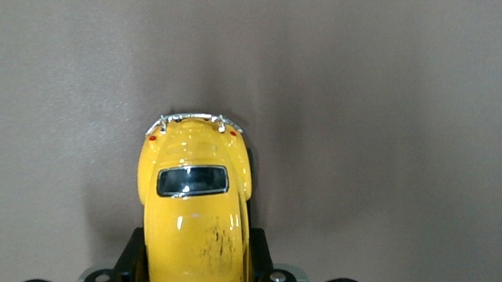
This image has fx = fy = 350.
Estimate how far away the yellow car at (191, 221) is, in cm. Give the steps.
Physical size: about 3.9 cm
Opposite edges: (144, 221), (247, 221)
Apparent size = 247 - 144 = 103 px
Distance = focal length * physical size / apparent size = 350 * 3.9 / 103 = 13.3 cm
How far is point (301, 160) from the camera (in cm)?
16.1
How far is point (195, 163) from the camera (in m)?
0.13
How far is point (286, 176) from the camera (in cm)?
16.1
